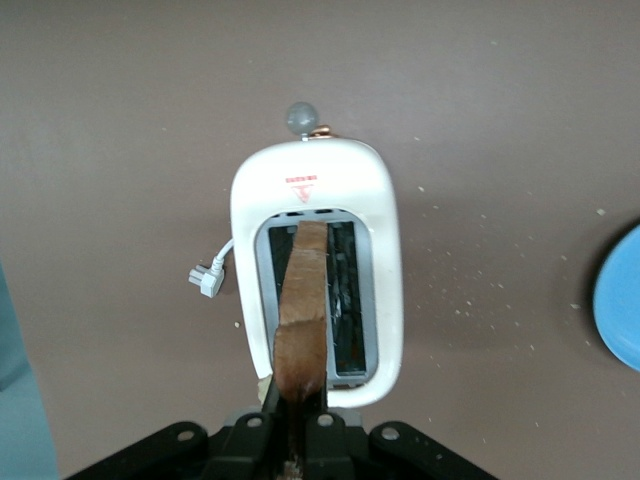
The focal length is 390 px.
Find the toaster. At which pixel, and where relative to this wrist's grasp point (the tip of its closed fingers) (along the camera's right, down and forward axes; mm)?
[385, 260], offset (57, -50, 127)

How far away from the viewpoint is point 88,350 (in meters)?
0.527

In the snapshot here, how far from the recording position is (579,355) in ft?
1.503

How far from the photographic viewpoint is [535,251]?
0.436 meters

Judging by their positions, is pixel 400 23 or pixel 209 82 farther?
pixel 209 82

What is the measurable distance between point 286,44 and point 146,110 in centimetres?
17.7

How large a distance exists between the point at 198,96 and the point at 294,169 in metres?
0.225

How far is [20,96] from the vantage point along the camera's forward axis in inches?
17.85

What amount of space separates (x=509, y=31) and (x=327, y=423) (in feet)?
1.401

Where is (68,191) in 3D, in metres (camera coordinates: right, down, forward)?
(-0.316, -0.066, 0.476)

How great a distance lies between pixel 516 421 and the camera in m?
0.486

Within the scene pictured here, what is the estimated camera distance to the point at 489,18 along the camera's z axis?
0.388 meters

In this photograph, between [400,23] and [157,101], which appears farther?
[157,101]

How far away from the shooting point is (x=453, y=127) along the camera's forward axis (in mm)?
415

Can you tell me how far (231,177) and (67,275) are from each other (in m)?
0.263

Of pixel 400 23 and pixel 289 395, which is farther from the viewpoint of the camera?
pixel 400 23

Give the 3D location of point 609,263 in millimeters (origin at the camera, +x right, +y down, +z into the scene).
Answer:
(307, 21, 412)

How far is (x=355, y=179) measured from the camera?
279 mm

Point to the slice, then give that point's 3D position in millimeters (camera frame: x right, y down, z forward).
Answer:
(303, 320), at (-7, 28, 144)
